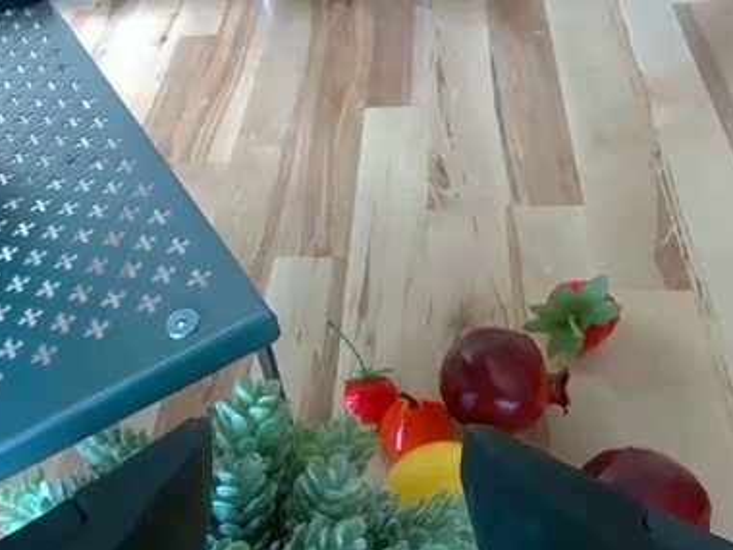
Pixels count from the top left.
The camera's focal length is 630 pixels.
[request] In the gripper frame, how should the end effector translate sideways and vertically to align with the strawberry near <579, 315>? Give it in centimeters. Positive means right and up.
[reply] 13.2, -3.0
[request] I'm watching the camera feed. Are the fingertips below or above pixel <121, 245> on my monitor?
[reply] below
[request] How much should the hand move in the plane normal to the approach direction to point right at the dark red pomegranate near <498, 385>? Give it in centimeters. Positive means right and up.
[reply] 8.3, -4.9
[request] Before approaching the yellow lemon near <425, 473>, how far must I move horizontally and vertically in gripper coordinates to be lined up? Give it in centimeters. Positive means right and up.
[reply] 4.8, -7.8
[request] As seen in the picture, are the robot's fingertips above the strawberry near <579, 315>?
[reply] no
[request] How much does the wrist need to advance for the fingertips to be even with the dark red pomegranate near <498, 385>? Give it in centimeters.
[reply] 15.3
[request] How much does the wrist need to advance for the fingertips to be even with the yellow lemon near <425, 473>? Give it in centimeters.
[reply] 12.7
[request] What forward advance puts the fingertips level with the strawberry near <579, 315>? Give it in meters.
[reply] 0.192
